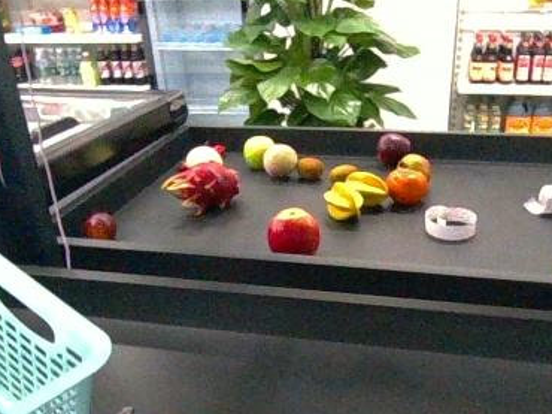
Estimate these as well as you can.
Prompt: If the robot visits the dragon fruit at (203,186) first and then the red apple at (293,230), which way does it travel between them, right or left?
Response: right

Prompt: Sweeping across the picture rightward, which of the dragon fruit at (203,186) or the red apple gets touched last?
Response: the red apple

